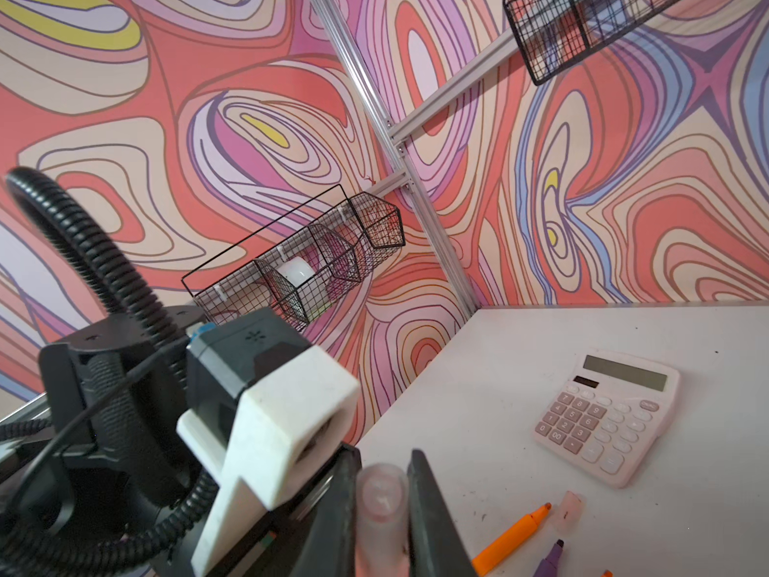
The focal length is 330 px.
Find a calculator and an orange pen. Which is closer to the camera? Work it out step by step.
Calculator: pixel (608, 412), depth ≈ 38.9 cm
Orange pen: pixel (524, 529), depth ≈ 34.5 cm
Compare the depths: 34.5 < 38.9
Closer to the camera: orange pen
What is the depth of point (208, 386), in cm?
9.4
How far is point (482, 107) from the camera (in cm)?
62.3
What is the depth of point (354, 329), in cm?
73.4
